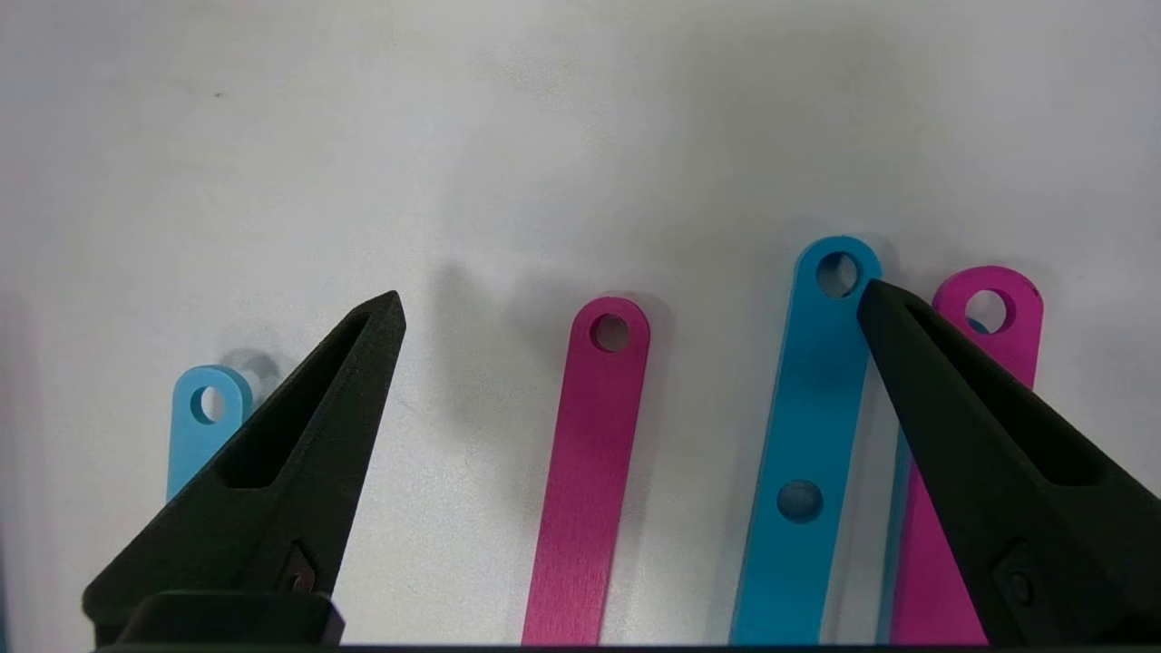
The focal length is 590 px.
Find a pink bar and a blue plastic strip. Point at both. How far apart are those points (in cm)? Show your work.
Pink bar: at (602, 373), depth ≈ 13.6 cm
Blue plastic strip: at (800, 492), depth ≈ 13.4 cm
Offset in the image plane ≈ 5.2 cm
Depth offset = 13.6 - 13.4 = 0.2 cm
Straight-line distance = √(offset in the image plane² + depth offset²) = √(5.2² + 0.2²) = 5.2 cm
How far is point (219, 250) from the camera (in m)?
0.159
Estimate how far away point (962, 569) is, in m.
0.090
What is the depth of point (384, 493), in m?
0.152
